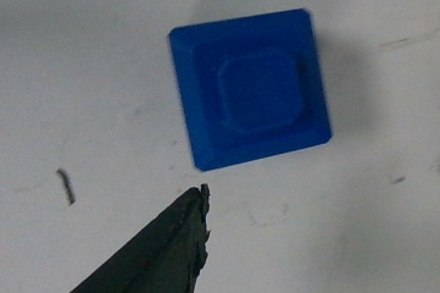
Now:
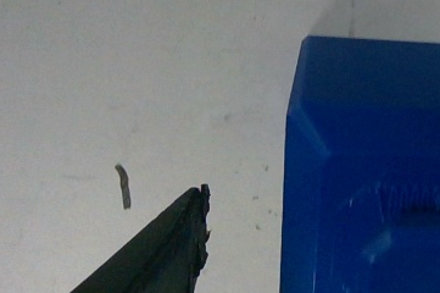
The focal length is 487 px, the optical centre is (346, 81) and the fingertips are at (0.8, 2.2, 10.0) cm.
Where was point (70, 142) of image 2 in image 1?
[15, 162]
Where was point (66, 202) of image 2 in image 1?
[19, 212]
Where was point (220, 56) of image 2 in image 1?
[121, 69]
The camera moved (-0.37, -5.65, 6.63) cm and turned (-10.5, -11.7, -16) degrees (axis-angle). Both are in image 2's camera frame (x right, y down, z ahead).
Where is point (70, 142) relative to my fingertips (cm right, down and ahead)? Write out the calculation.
Same point in image 1: (15, 162)
Lens distortion: small
Corrected for the turn = (15, 162) rotated by (10.5, 11.7, 16) degrees = (146, -2)
Parallax in y = -2 - 142 = -144 px
Pixels from centre = -2 - 81 = -83 px
Depth = (focal length × move down - pixels from centre × move ahead) / parallax = (487 × (-5.65) - (-83) × 6.63) / (-144) = (-2751.55 - (-550.29)) / (-144) = -2201.26 / (-144) = 15.3 cm
Right of the camera = (x - centre x) × depth / focal length = (70 - 346) × 15.3 / 487 = -8.7 cm
Down from the camera = (y - centre y) × depth / focal length = (142 - 81) × 15.3 / 487 = 1.9 cm
From the fingertips = (right, down, depth) - fingertips = (-8.7, 1.9, 15.3) - (0.8, 2.2, 10.0) = (-9.5, -0.3, 5.3) cm
Is that point where the fingertips would close? no
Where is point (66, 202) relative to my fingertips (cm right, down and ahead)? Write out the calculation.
Same point in image 1: (19, 212)
Lens distortion: small
Corrected for the turn = (19, 212) rotated by (10.5, 11.7, 16) degrees = (142, 42)
Parallax in y = 42 - 202 = -160 px
Pixels from centre = 42 - 81 = -39 px
Depth = (focal length × move down - pixels from centre × move ahead) / parallax = (487 × (-5.65) - (-39) × 6.63) / (-160) = (-2751.55 - (-258.57)) / (-160) = -2492.98 / (-160) = 15.6 cm
Right of the camera = (x - centre x) × depth / focal length = (66 - 346) × 15.6 / 487 = -9.0 cm
Down from the camera = (y - centre y) × depth / focal length = (202 - 81) × 15.6 / 487 = 3.9 cm
From the fingertips = (right, down, depth) - fingertips = (-9.0, 3.9, 15.6) - (0.8, 2.2, 10.0) = (-9.8, 1.7, 5.6) cm
Is that point where the fingertips would close? no
